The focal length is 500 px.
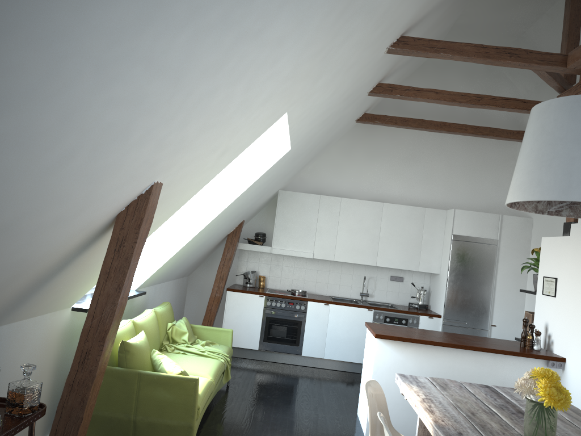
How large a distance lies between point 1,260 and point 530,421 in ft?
8.39

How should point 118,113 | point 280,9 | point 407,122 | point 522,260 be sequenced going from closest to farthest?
1. point 118,113
2. point 280,9
3. point 522,260
4. point 407,122

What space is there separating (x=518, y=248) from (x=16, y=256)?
6.27 m

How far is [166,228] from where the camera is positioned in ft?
17.0

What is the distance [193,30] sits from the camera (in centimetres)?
176

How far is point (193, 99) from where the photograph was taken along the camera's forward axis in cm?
225

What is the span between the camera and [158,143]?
237 centimetres

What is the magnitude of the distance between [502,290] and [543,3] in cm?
359

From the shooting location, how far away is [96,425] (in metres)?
3.50

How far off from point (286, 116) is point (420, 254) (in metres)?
3.92

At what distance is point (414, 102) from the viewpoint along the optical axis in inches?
302

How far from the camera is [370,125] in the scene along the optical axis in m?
7.67

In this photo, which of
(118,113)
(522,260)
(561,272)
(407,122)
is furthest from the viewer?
(407,122)

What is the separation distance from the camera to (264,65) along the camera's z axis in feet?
8.42

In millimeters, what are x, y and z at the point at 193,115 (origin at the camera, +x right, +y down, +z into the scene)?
(-466, -490, 2409)

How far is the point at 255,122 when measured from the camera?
3.34 metres

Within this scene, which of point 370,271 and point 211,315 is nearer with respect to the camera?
point 211,315

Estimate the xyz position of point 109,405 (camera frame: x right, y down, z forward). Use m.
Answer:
(-1.26, 1.30, 3.49)

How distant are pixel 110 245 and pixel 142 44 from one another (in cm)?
146

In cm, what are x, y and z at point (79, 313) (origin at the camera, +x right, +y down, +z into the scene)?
(-162, 73, 387)

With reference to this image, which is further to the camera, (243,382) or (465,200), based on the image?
(465,200)

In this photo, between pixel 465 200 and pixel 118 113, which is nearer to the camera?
pixel 118 113

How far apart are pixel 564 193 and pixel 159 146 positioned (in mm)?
1876
